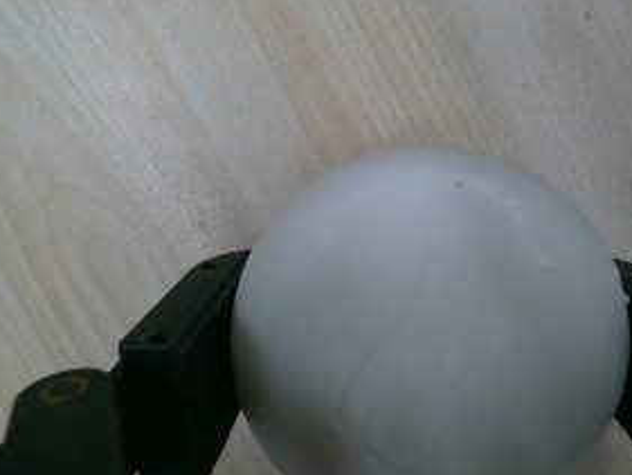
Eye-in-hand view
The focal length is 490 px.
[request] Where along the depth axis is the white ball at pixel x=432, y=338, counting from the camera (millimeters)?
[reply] 66 mm
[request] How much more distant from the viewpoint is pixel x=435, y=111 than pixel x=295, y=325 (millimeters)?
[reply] 31 mm
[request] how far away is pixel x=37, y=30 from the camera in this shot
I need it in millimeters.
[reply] 110 mm
